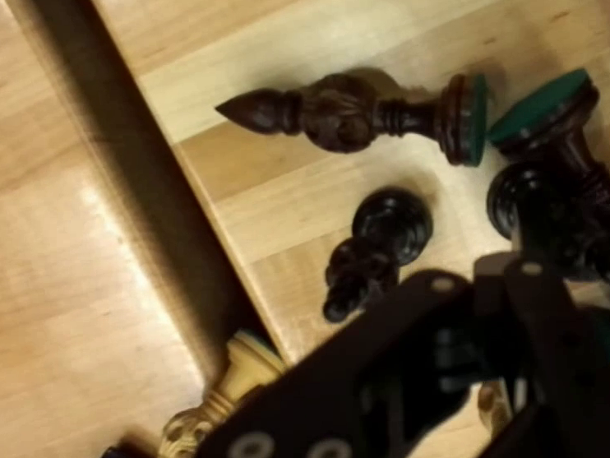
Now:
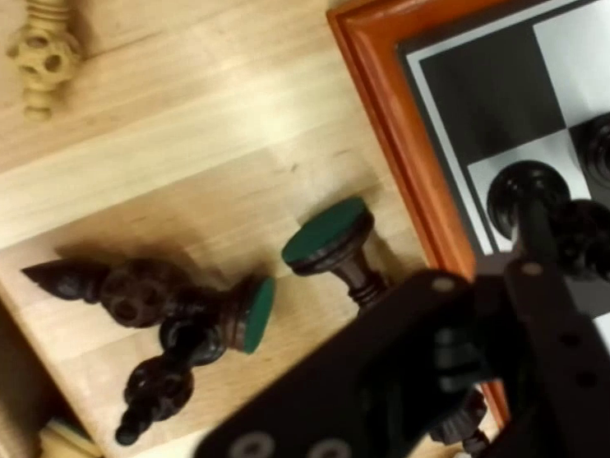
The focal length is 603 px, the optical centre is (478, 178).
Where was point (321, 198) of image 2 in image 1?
[534, 74]
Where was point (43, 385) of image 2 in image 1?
[233, 291]
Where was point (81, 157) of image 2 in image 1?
[275, 30]
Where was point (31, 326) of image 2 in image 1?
[223, 222]
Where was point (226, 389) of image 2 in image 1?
hidden
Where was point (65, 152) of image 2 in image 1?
[258, 24]
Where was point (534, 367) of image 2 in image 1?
on the gripper
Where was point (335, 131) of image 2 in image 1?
out of view
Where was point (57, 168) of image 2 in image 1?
[250, 44]
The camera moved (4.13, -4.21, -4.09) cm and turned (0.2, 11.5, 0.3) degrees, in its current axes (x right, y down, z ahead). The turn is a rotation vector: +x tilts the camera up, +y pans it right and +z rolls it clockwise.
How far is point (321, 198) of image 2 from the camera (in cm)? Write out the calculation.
Match in image 1: (534, 74)
Lens distortion: small
Corrected for the turn = (534, 74) rotated by (-0.2, -11.5, -0.3) degrees = (412, 76)
Shift in y = 76 - 198 = -122 px
Pixels from centre = 76 - 178 = -102 px
Depth = (focal length · move down - pixels from centre · move ahead) / shift = (603 · (-4.21) - (-102) · (-4.09)) / (-122) = (-2538.63 - 417.18) / (-122) = -2955.81 / (-122) = 24.2 cm
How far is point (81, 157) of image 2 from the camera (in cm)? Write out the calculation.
Match in image 1: (275, 30)
Lens distortion: small
Corrected for the turn = (275, 30) rotated by (-0.2, -11.5, -0.3) degrees = (128, 20)
Shift in y = 20 - 157 = -137 px
Pixels from centre = 20 - 178 = -158 px
Depth = (focal length · move down - pixels from centre · move ahead) / shift = (603 · (-4.21) - (-158) · (-4.09)) / (-137) = (-2538.63 - 646.22) / (-137) = -3184.85 / (-137) = 23.2 cm
